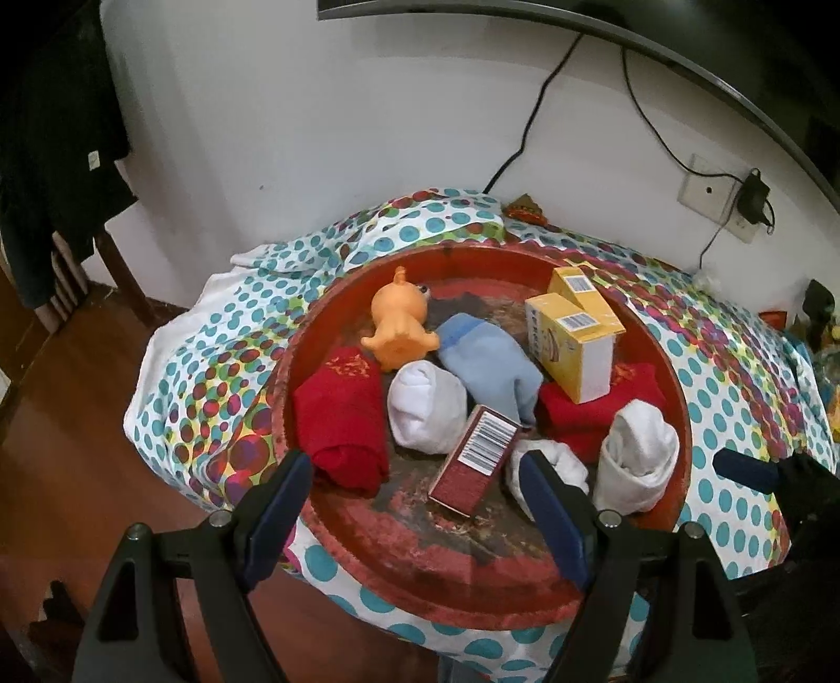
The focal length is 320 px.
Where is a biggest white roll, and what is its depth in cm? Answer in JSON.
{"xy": [638, 457], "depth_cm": 14.7}
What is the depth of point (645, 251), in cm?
39.7
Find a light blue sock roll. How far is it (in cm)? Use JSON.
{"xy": [489, 368], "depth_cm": 21.1}
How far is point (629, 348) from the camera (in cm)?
26.4
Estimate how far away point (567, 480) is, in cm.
17.2
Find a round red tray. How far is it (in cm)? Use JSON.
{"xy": [678, 405], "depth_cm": 20.0}
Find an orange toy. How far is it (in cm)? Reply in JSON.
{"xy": [399, 326], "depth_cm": 22.6}
